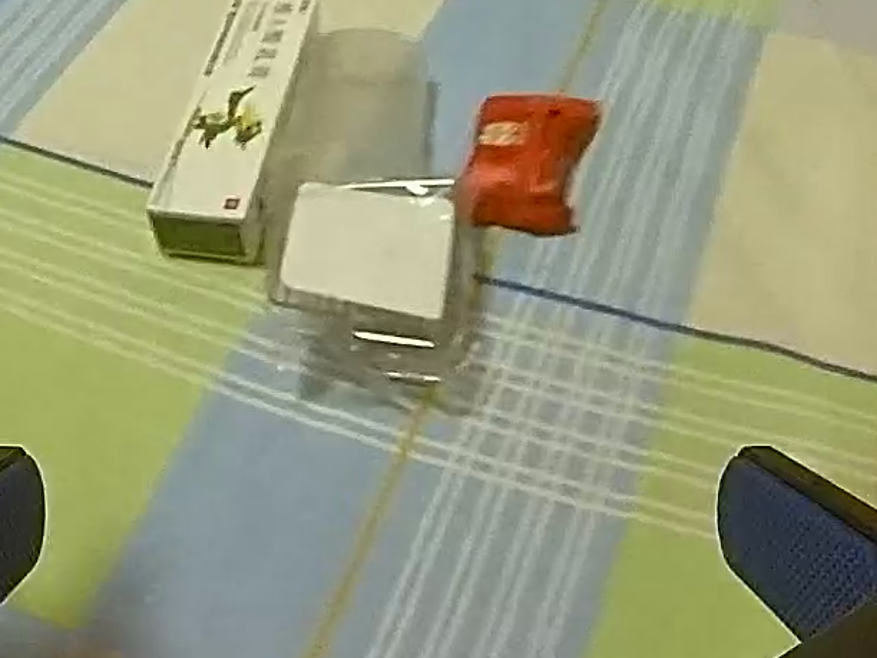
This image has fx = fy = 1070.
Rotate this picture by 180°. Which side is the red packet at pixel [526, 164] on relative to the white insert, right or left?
left
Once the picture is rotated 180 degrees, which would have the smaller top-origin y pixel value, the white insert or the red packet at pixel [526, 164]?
the white insert
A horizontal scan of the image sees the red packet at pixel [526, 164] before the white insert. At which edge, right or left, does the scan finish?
left
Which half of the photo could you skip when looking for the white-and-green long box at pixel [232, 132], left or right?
right
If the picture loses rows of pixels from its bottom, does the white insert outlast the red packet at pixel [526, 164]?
no
